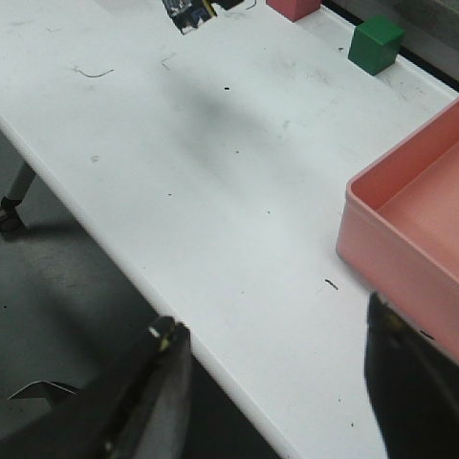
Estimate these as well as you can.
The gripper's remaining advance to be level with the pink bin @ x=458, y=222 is 14.8 inches.
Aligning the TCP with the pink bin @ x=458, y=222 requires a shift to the right.
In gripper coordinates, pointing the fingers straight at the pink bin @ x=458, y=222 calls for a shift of 7.9 inches to the right and 4.4 inches down.
